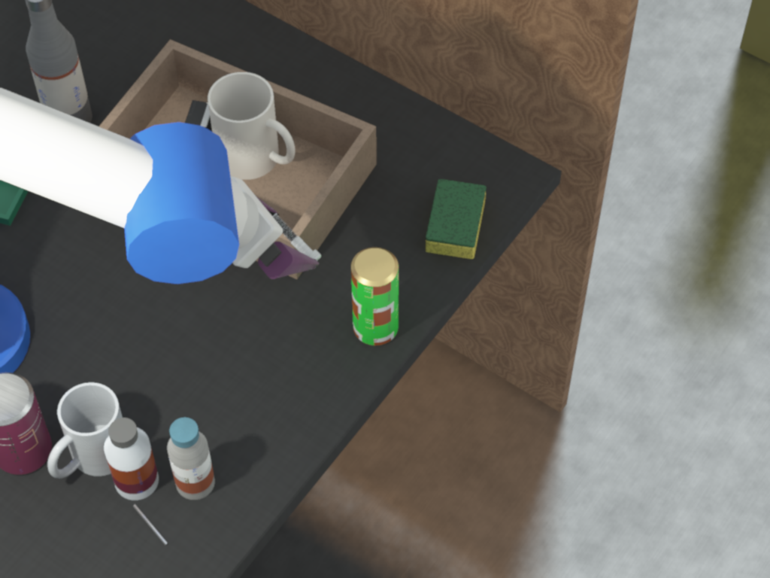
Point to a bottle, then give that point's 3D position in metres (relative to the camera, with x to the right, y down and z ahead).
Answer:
(131, 460), at (-0.271, 0.183, 1.762)

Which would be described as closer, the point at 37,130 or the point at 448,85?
the point at 37,130

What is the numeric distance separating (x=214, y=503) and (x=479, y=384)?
1032 mm

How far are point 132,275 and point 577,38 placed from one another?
24.47 inches

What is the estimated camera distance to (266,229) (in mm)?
1714

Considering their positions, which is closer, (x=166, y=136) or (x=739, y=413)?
(x=166, y=136)

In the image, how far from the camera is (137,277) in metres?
2.00

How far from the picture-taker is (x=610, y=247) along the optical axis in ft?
9.69

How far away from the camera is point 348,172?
78.94 inches

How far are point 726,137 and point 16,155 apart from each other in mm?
1828

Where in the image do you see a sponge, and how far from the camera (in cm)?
(456, 218), 200.5 cm

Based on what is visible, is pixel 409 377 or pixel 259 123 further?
pixel 409 377

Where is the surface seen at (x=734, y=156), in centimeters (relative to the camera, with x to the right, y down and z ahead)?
(64.9, -24.7, 306.5)

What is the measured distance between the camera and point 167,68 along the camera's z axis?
2107mm

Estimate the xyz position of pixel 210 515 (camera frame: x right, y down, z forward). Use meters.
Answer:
(-0.193, 0.250, 1.822)

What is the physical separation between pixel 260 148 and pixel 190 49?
17.5cm

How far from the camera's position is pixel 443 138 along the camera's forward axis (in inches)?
83.17

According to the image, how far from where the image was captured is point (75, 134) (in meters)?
1.57

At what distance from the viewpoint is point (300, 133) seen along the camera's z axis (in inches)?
82.75
